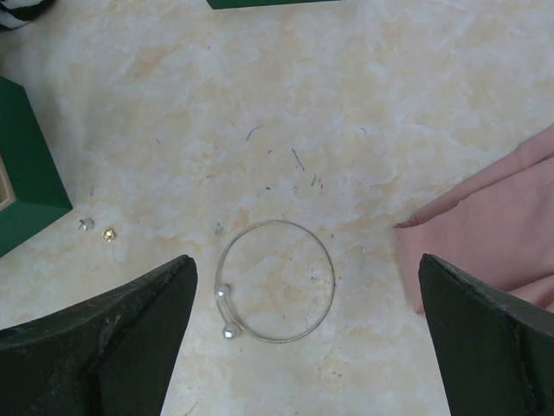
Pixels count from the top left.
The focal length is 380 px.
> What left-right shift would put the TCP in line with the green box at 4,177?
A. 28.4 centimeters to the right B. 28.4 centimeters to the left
B.
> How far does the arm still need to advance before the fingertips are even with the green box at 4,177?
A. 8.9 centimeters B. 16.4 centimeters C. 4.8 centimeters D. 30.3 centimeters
B.
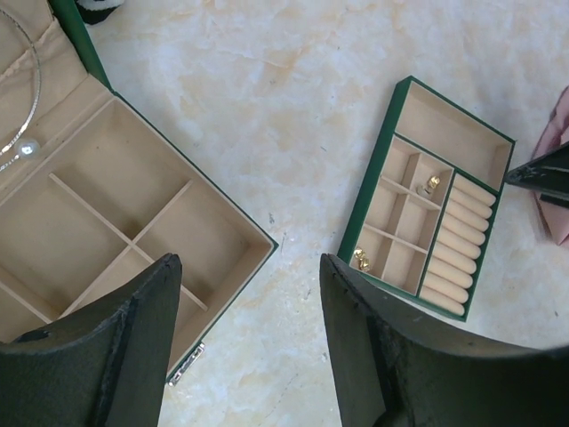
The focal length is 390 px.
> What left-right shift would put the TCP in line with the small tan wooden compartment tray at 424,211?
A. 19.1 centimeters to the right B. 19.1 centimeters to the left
A.
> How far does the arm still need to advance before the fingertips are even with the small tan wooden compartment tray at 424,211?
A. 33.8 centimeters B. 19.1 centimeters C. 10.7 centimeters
B.
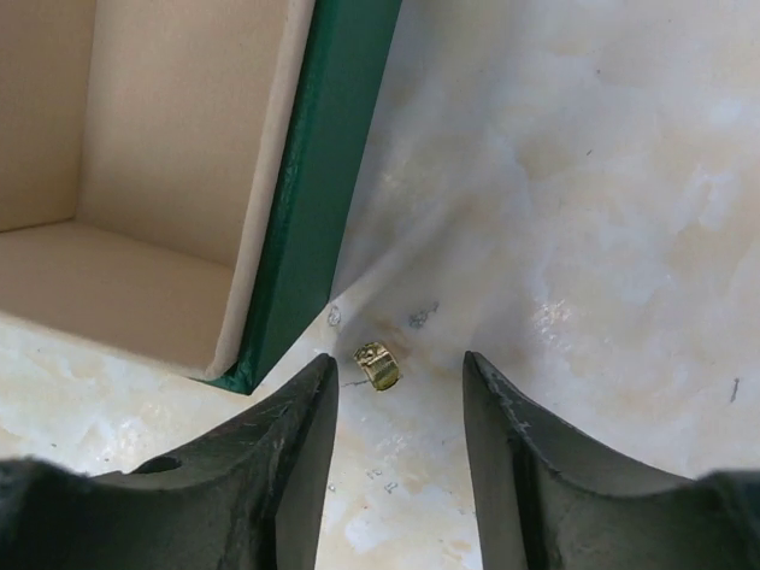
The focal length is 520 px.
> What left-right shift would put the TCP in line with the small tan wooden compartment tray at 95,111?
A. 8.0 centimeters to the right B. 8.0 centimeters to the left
B.
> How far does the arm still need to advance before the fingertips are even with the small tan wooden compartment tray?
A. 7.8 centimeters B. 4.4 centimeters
B.
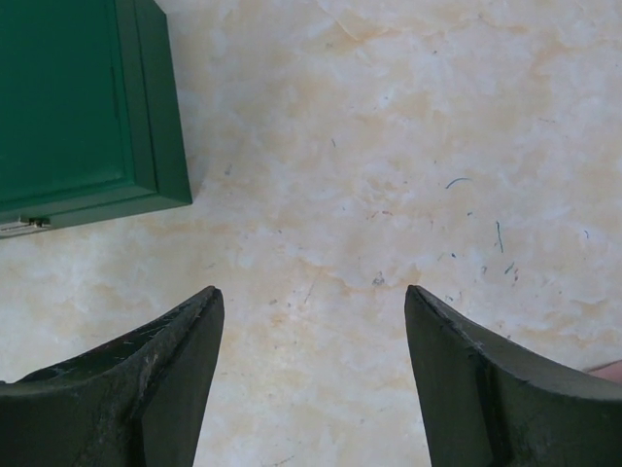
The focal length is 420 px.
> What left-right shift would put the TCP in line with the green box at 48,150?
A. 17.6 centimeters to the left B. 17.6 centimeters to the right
A.
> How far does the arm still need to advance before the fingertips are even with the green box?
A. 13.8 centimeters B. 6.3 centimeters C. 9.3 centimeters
A.
